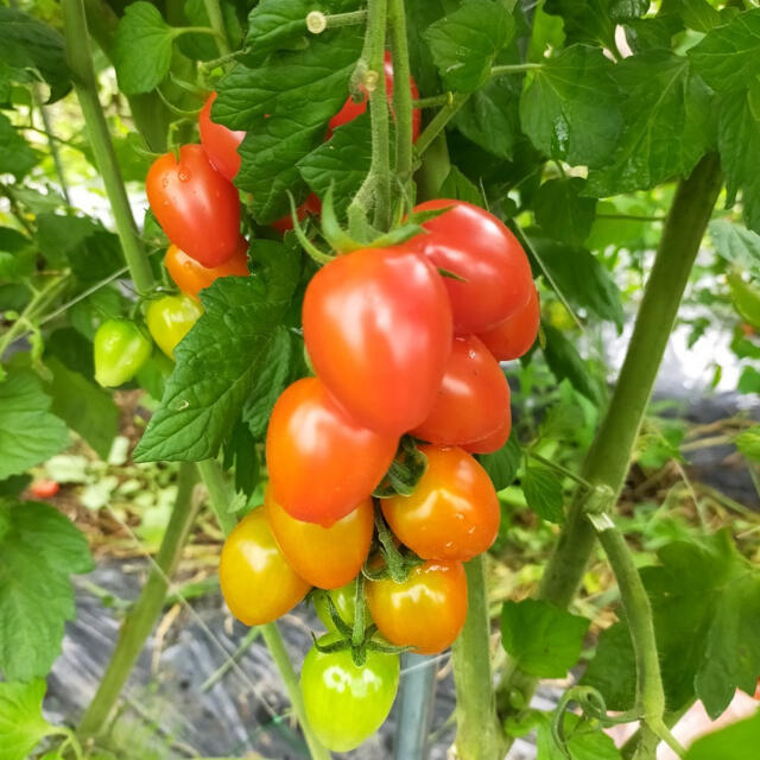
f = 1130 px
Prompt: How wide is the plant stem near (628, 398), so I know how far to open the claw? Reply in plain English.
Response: I'd say 0.5 inches.

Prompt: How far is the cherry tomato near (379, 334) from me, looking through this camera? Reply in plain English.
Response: 8.6 inches or so.

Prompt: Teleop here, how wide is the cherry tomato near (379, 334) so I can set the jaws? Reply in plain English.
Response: About 1.1 inches, judging by the image.

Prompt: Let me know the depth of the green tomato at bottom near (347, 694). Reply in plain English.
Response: Looks like 11.8 inches.

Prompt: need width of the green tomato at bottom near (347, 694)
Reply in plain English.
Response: I'd put it at 1.0 inches.

